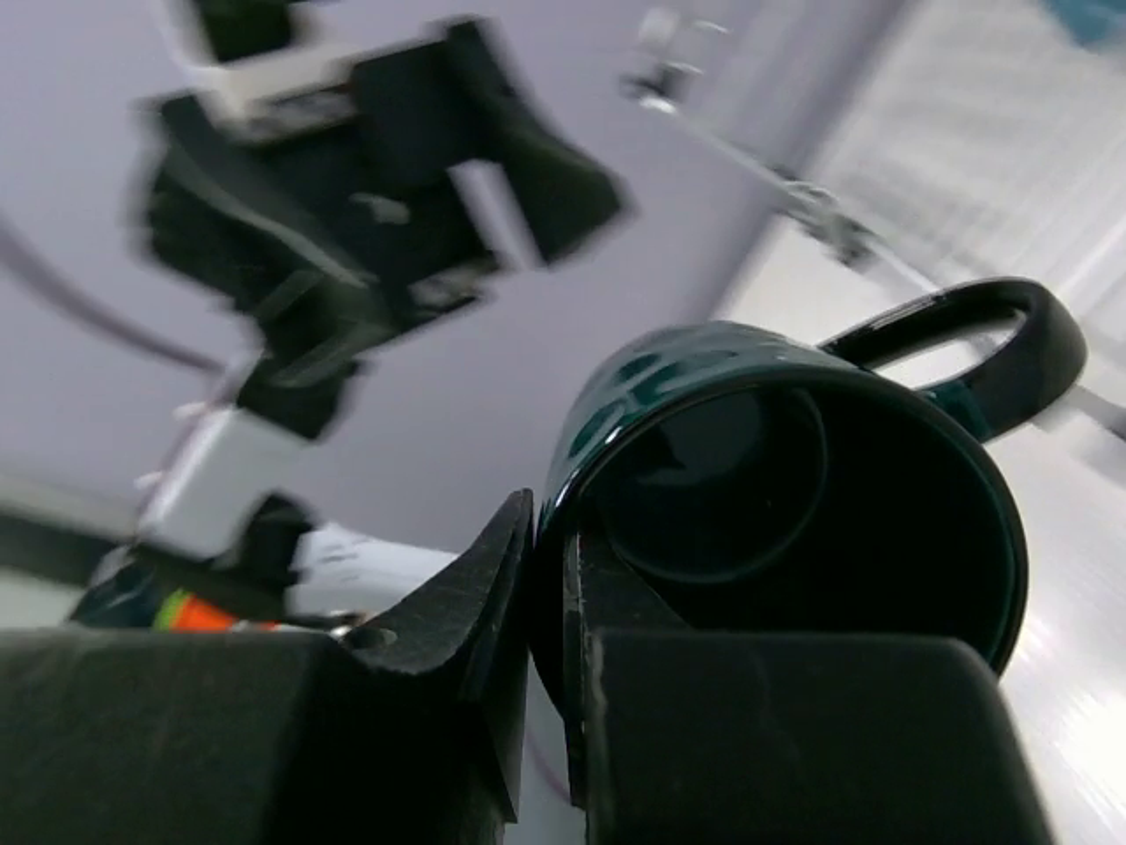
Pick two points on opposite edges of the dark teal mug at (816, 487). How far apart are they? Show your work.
Actual span ≈ 8.6 cm
Opposite edges: (543, 506), (1000, 475)
Span in pixels = sqrt((1000 - 543)^2 + (506 - 475)^2) = 458 px
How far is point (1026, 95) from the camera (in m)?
0.515
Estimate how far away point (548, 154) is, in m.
0.237
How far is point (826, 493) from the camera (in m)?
0.193
